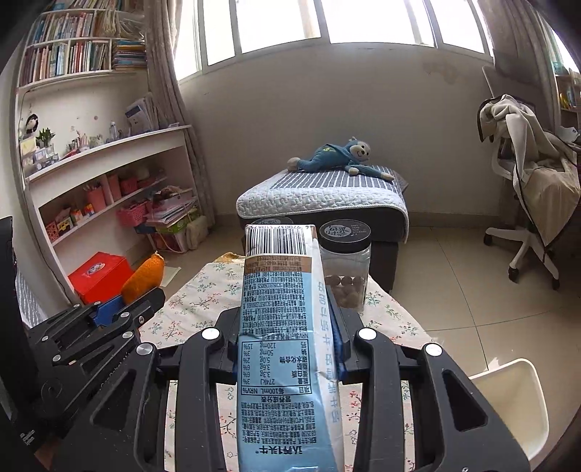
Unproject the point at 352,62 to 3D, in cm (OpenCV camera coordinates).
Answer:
(31.1, -88.7, 84.7)

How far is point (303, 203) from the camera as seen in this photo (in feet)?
2.20

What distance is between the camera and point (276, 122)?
3.638 ft

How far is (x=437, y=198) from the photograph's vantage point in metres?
1.06

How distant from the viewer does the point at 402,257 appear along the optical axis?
0.94m

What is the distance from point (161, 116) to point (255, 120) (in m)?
0.62

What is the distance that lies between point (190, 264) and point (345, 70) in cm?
131.6

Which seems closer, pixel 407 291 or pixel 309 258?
pixel 309 258

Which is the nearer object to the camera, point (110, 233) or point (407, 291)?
point (407, 291)

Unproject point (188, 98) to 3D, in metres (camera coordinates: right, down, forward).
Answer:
(-0.660, -0.893, 1.133)

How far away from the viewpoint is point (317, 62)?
0.89 meters

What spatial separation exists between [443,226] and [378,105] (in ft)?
2.55

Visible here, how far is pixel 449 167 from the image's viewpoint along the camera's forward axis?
961mm

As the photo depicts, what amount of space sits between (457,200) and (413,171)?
34.0 centimetres

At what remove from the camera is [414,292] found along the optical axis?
741 mm

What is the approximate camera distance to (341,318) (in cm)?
8.9

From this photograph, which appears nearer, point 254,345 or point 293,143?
point 254,345
